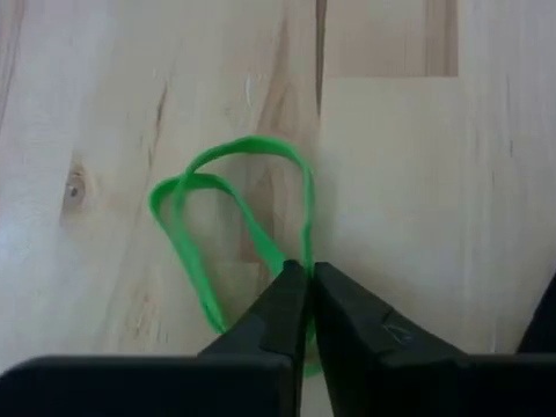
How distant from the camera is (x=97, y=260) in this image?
123mm

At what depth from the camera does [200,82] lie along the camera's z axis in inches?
5.18

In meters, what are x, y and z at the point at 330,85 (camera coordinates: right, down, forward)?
(0.018, -0.041, 0.125)

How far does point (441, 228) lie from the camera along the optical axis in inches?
4.36

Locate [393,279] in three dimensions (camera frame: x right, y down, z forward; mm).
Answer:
(34, 21, 110)

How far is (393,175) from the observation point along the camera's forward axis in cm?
11.6

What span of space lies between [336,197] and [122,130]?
7.8 cm

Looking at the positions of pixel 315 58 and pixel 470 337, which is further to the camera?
pixel 315 58

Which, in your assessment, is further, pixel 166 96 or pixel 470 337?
pixel 166 96

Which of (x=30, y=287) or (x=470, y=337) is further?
(x=30, y=287)

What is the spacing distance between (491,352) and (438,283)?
0.023 m

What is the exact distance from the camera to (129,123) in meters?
0.132

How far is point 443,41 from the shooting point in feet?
0.404

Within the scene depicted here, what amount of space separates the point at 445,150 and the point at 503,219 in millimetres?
26

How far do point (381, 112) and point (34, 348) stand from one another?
135 mm

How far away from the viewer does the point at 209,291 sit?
0.374ft

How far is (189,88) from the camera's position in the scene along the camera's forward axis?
0.432 ft
